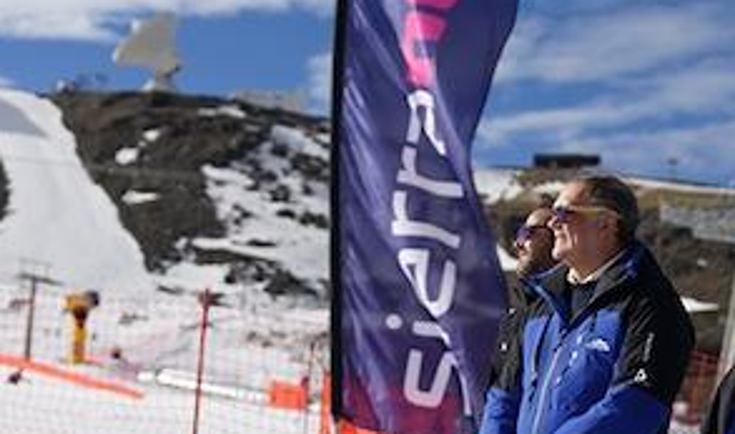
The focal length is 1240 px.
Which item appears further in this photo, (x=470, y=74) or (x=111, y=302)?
(x=111, y=302)

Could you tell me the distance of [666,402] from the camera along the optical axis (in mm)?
3138

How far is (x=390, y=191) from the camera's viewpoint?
649cm

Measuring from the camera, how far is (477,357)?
6.46 meters

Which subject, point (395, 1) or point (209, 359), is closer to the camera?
point (395, 1)

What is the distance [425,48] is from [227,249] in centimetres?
5415

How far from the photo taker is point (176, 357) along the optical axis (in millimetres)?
26038

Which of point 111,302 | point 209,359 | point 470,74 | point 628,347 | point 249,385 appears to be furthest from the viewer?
point 111,302

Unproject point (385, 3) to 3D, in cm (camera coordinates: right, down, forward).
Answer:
(9, -113, 664)

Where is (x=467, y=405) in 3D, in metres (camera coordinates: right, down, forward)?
(0.52, 0.99, 6.49)

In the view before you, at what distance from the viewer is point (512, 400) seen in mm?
3520

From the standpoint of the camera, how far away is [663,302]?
3.24m

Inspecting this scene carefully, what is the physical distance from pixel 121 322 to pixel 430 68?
85.6 feet

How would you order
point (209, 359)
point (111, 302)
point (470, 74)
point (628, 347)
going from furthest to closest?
point (111, 302) → point (209, 359) → point (470, 74) → point (628, 347)

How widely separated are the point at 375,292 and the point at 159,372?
1422 cm

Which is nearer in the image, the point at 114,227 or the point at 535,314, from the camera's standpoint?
the point at 535,314

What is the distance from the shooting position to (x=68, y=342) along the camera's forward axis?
27046mm

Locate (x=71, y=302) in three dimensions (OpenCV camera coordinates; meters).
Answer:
(-5.37, 1.55, 22.34)

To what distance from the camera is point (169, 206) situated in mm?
66462

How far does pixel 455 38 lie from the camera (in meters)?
6.46

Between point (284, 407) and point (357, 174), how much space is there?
10411 millimetres

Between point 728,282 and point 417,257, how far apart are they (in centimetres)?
4960

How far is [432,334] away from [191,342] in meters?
22.0
